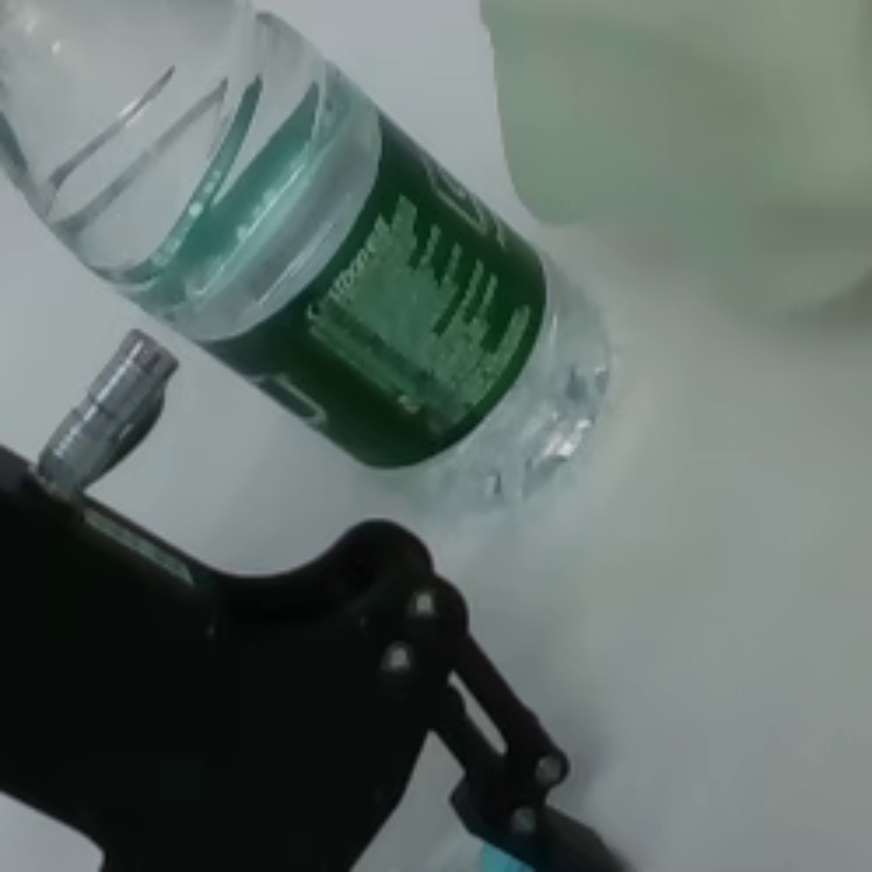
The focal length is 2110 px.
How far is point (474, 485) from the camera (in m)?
0.443
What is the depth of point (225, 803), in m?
0.322
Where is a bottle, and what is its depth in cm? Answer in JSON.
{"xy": [173, 131], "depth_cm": 37.8}
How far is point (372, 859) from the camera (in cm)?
43.1
